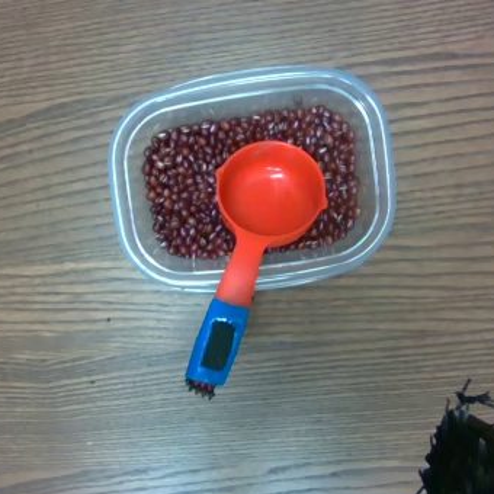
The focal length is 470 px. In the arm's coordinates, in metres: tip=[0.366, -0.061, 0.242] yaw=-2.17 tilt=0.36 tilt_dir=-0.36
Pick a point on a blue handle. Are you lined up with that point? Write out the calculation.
Blue handle: pixel (227, 317)
Going straight down, the gripper lands at: (237, 299)
Offset right in the picture ≈ -0.005 m
Offset up in the picture ≈ -0.010 m
Picture right, in the arm's axes = (cos(yaw), sin(yaw)) = (cos(-2.17), sin(-2.17)) = (-0.564, -0.826)
Picture up, in the arm's axes = (-sin(yaw), cos(yaw)) = (0.826, -0.564)
Move = offset right × picture right + offset up × picture up = -0.005 × (-0.564, -0.826) + (-0.010) × (0.826, -0.564) = (-0.005, 0.010) m
Goal = tip + move = (0.366, -0.061) + (-0.005, 0.010) = (0.361, -0.051) m
Distance to move = √((-0.005)² + 0.010²) = 0.011 m
Lined up (within 0.02 m)? 0.011 < 0.02, so yes
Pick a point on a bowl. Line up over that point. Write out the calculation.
Bowl: pixel (243, 93)
Going straight down, the gripper lands at: (237, 299)
Offset right in the picture ≈ 0.001 m
Offset up in the picture ≈ 0.115 m
Picture right, in the arm's axes = (cos(yaw), sin(yaw)) = (cos(-2.17), sin(-2.17)) = (-0.564, -0.826)
Picture up, in the arm's axes = (-sin(yaw), cos(yaw)) = (0.826, -0.564)
Move = offset right × picture right + offset up × picture up = 0.001 × (-0.564, -0.826) + 0.115 × (0.826, -0.564) = (0.094, -0.066) m
Goal = tip + move = (0.366, -0.061) + (0.094, -0.066) = (0.460, -0.127) m
Distance to move = √(0.094² + (-0.066)²) = 0.115 m
Lined up to begin with (within 0.02 m)? 0.115 ≥ 0.02, so no
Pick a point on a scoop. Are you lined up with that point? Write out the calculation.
Scoop: pixel (268, 176)
Going straight down, the gripper lands at: (237, 299)
Offset right in the picture ≈ 0.018 m
Offset up in the picture ≈ 0.070 m
Picture right, in the arm's axes = (cos(yaw), sin(yaw)) = (cos(-2.17), sin(-2.17)) = (-0.564, -0.826)
Picture up, in the arm's axes = (-sin(yaw), cos(yaw)) = (0.826, -0.564)
Move = offset right × picture right + offset up × picture up = 0.018 × (-0.564, -0.826) + 0.070 × (0.826, -0.564) = (0.048, -0.054) m
Goal = tip + move = (0.366, -0.061) + (0.048, -0.054) = (0.414, -0.115) m
Distance to move = √(0.048² + (-0.054)²) = 0.072 m
Lined up (within 0.02 m)? 0.072 ≥ 0.02, so no
